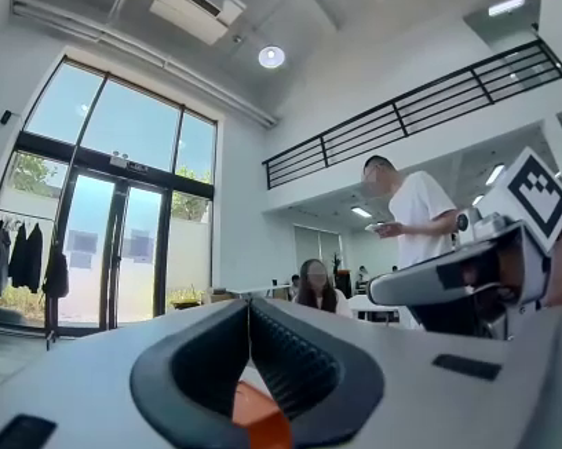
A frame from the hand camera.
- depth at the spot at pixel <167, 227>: 300 centimetres
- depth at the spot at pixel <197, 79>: 317 centimetres
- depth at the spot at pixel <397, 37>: 279 centimetres
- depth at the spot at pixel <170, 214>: 307 centimetres
